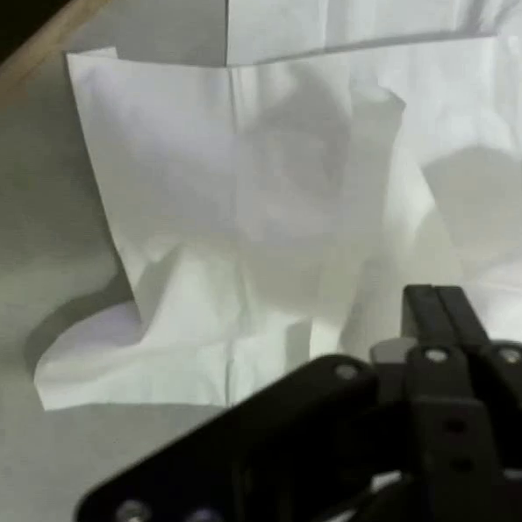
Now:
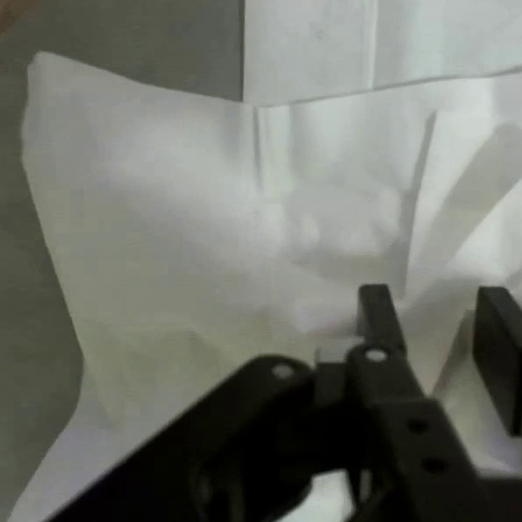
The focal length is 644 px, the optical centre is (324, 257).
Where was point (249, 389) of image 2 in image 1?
on the gripper
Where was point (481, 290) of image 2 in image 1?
moved
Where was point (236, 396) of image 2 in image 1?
on the gripper
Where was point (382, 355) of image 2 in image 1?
on the gripper
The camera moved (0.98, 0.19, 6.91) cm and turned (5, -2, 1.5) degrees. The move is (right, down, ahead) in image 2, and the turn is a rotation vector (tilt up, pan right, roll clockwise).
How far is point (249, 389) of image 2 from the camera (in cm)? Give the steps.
In image 1: it moves with the camera, so can't triangulate
Estimated depth ≈ 11.3 cm
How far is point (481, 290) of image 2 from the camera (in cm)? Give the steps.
In image 1: it moved, so can't triangulate
Estimated depth ≈ 16.6 cm
